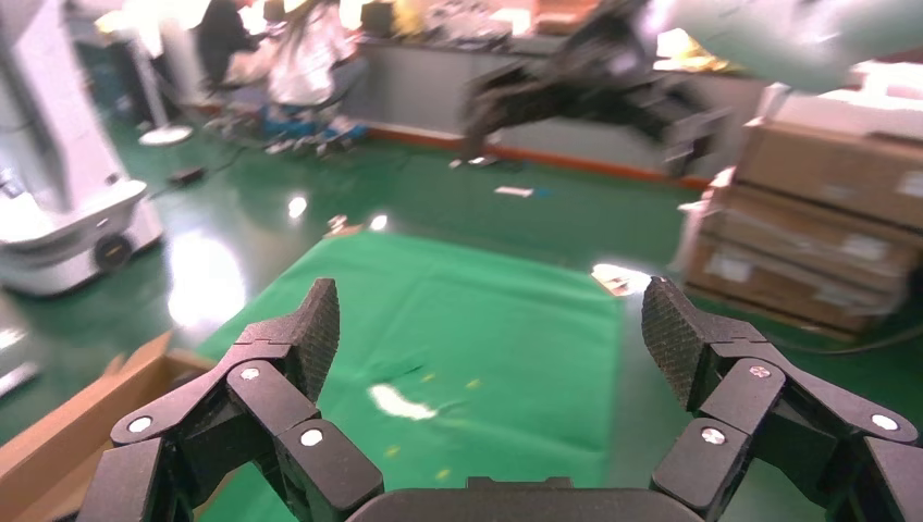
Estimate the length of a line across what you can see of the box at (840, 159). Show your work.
Actual span: about 19.8 cm
Opposite edges: (828, 205), (847, 135)
Span in the image = sqrt((847 - 828)^2 + (205 - 135)^2) = 73 px
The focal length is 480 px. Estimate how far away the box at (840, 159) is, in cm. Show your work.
Depth = focal length * actual span / span in the image = 480 * 19.8 / 73 = 130.2 cm
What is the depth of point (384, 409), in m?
0.612
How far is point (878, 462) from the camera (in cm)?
8.0
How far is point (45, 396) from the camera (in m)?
1.577
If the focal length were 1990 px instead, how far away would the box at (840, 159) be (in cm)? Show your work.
Depth = focal length * actual span / span in the image = 1990 * 19.8 / 73 = 539.8 cm
